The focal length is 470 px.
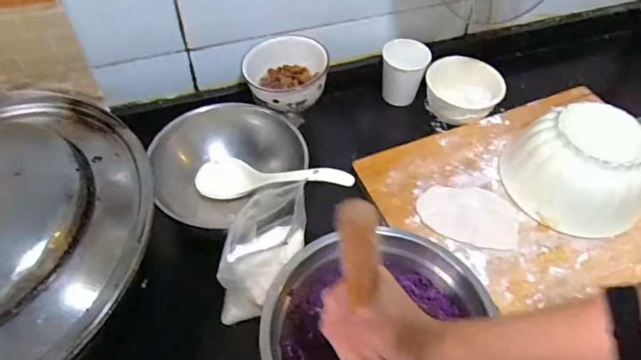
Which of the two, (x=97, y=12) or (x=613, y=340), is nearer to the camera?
(x=613, y=340)

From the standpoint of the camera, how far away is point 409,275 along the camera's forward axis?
1.746 ft

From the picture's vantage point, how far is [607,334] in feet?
1.072

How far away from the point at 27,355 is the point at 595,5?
1037 mm

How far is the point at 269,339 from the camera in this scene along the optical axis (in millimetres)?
455

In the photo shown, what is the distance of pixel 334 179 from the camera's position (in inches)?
20.38

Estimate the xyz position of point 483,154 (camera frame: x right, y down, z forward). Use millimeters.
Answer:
(238, -37, 682)

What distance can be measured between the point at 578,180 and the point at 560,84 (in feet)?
1.395

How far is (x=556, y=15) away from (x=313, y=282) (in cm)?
68.3

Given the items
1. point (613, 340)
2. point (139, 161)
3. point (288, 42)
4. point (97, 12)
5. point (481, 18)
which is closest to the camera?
point (613, 340)

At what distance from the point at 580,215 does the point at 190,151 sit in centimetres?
49.4

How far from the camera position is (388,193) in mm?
628

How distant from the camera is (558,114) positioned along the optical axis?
1.984 feet

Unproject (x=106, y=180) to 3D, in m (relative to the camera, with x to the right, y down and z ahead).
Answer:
(-0.204, 0.000, 0.445)

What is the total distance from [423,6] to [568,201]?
14.06 inches

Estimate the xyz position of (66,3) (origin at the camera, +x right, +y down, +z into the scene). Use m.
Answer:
(-0.293, -0.203, 0.540)

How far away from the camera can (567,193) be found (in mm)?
574

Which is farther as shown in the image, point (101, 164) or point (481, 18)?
point (481, 18)

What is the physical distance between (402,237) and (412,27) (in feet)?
1.283

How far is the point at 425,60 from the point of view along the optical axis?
0.725 metres

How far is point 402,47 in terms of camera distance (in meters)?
0.720

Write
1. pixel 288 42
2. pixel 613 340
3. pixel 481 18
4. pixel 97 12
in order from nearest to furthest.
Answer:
pixel 613 340, pixel 97 12, pixel 288 42, pixel 481 18

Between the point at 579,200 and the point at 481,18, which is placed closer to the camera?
the point at 579,200
